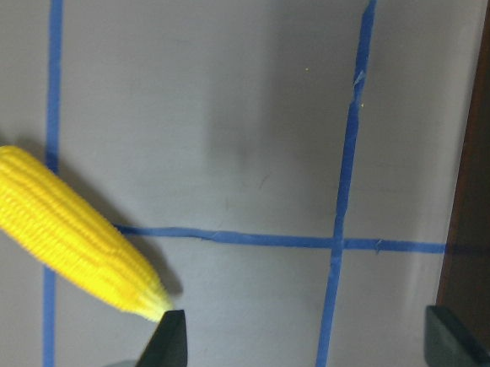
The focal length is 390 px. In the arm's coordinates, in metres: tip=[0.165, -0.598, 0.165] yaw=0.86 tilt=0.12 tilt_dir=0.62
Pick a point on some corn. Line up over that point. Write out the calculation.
Corn: at (44, 214)
Where the gripper would land: (263, 214)
Offset right in the image ≈ -0.160 m
Offset up in the image ≈ 0.016 m
Image right, in the arm's axes = (cos(yaw), sin(yaw)) = (cos(0.86), sin(0.86)) = (0.652, 0.758)
Image up, in the arm's axes = (-sin(yaw), cos(yaw)) = (-0.758, 0.652)
Move = offset right × image right + offset up × image up = -0.160 × (0.652, 0.758) + 0.016 × (-0.758, 0.652) = (-0.116, -0.111) m
Target = tip + move = (0.165, -0.598) + (-0.116, -0.111) = (0.049, -0.709) m
Distance to move = √((-0.116)² + (-0.111)²) = 0.161 m
Lined up before the move (within 0.02 m)? 0.161 ≥ 0.02, so no
